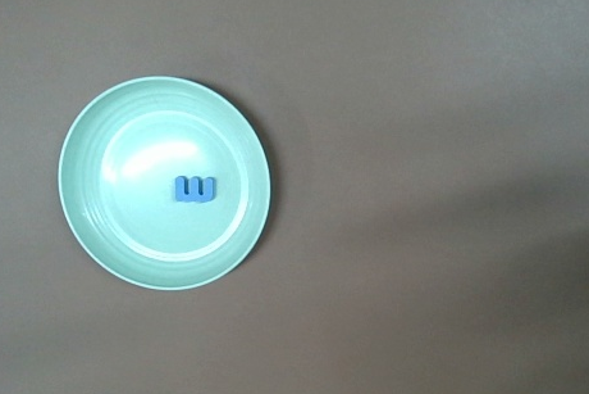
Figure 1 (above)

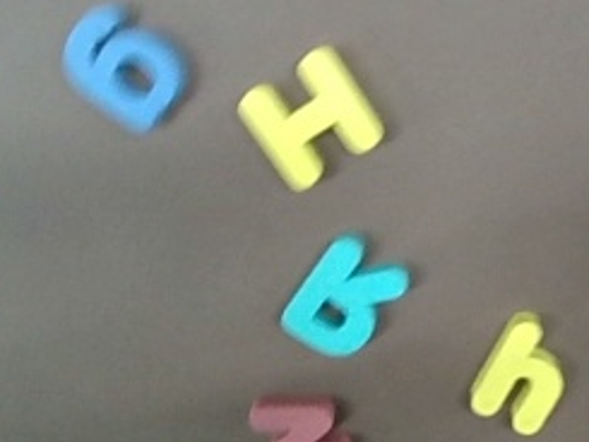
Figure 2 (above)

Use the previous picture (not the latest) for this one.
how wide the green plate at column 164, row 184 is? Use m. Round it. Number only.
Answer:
0.20
